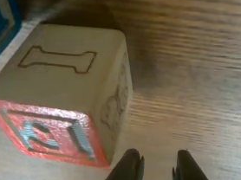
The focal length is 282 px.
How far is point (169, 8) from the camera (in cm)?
7.7
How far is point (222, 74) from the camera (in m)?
0.091
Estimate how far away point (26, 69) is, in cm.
7.4
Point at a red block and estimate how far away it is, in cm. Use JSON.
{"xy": [59, 113], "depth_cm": 6.6}
